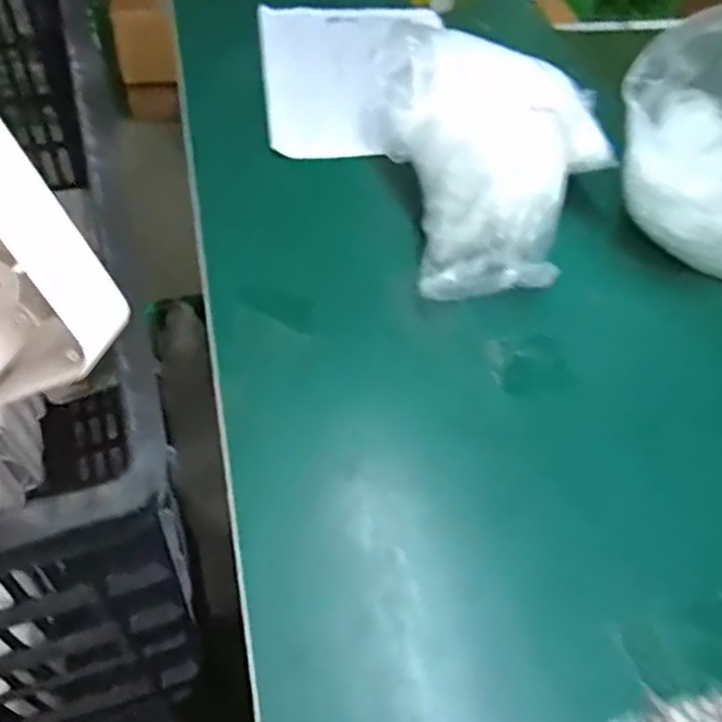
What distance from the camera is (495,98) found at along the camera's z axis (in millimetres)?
516

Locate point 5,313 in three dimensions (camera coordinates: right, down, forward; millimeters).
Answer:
(-160, -21, 305)

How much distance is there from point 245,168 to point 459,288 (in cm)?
23.8

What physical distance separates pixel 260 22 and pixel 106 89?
1.170 metres

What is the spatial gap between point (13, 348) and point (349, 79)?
0.503 metres

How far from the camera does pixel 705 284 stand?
57.3cm

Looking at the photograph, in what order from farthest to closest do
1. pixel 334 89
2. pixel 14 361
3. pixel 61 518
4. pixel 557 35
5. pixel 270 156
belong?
1. pixel 557 35
2. pixel 334 89
3. pixel 270 156
4. pixel 14 361
5. pixel 61 518

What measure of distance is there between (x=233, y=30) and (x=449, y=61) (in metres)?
0.336

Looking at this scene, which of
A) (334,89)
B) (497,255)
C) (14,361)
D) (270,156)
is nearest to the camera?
(14,361)

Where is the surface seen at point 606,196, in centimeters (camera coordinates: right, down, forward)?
(21.3, -14.3, 59.0)

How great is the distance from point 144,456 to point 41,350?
0.074m

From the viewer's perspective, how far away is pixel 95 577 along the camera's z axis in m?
0.374

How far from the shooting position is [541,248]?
475 millimetres

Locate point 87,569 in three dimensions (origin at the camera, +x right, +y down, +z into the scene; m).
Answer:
(-0.150, 0.114, 0.373)

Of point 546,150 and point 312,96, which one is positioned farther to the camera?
point 312,96

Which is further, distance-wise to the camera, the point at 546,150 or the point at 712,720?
the point at 546,150

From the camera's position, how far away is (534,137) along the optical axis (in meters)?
0.497

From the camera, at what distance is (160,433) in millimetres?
318

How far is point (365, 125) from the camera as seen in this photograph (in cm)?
61.9

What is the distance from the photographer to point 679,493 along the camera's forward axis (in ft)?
2.009

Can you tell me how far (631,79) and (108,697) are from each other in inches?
22.24

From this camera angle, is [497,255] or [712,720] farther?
[497,255]

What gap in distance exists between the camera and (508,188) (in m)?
0.483
